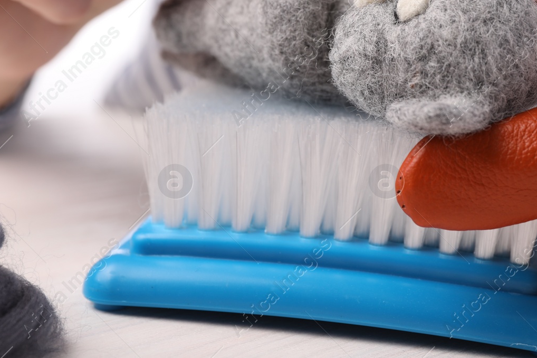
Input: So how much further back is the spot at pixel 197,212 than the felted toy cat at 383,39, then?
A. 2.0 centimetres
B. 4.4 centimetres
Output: B
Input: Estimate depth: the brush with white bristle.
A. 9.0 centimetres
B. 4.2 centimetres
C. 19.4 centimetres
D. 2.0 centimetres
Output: C
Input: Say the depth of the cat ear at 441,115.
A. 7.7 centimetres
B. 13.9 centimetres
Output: B
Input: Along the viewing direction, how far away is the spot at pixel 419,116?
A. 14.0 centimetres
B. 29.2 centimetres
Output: A
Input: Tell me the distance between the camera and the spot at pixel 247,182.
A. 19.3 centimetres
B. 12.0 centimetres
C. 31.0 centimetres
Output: A
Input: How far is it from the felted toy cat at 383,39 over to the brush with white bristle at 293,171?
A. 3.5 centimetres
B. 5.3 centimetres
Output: B
